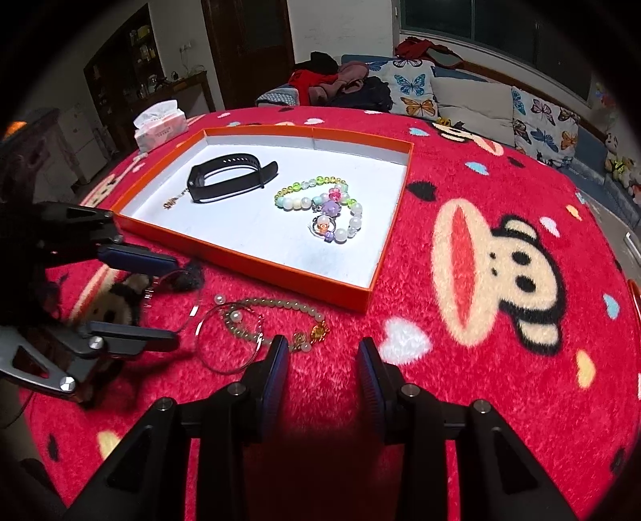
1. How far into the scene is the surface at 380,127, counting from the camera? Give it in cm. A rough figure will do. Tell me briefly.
The surface at 380,127 lies at roughly 31 cm from the camera.
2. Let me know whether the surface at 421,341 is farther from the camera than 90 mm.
Yep.
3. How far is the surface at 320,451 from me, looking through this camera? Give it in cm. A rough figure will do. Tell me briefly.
The distance from the camera to the surface at 320,451 is 11 cm.
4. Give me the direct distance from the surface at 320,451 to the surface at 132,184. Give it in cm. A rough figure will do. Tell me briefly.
Going straight from the surface at 320,451 to the surface at 132,184 covers 46 cm.
